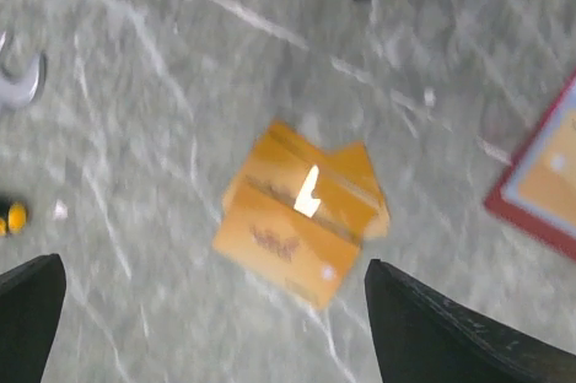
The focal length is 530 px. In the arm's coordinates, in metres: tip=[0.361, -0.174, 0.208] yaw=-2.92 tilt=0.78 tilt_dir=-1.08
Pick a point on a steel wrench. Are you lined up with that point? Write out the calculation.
Steel wrench: pixel (6, 93)
Spot straight below the gripper: (302, 192)
Gap right in the image ≈ -0.206 m
Gap up in the image ≈ 0.061 m
Image right, in the arm's axes = (cos(yaw), sin(yaw)) = (cos(-2.92), sin(-2.92)) = (-0.976, -0.220)
Image up, in the arm's axes = (-sin(yaw), cos(yaw)) = (0.220, -0.976)
Move = gap right · image right + gap up · image up = -0.206 · (-0.976, -0.220) + 0.061 · (0.220, -0.976) = (0.214, -0.014) m
New position = tip + move = (0.361, -0.174) + (0.214, -0.014) = (0.575, -0.188) m
Length of the move = √(0.214² + (-0.014)²) = 0.214 m
Lined up (within 0.02 m)? 0.214 ≥ 0.02, so no
